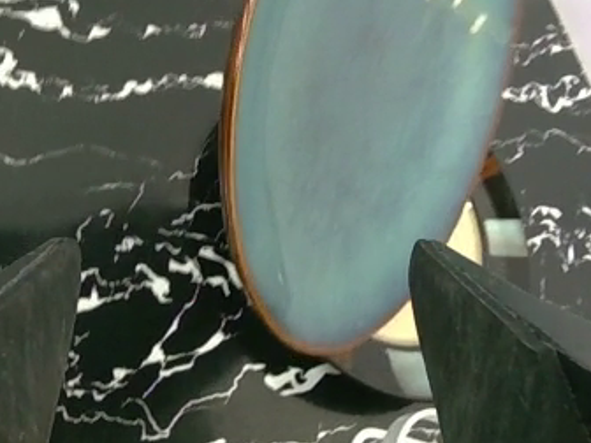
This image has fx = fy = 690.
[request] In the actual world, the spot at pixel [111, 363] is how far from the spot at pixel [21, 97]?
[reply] 0.140 m
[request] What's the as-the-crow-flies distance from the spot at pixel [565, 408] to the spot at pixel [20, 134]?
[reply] 0.307 m
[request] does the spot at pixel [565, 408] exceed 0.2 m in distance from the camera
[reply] No
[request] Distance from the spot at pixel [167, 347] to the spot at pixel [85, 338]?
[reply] 0.041 m
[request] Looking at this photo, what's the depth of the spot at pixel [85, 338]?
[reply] 0.315 m
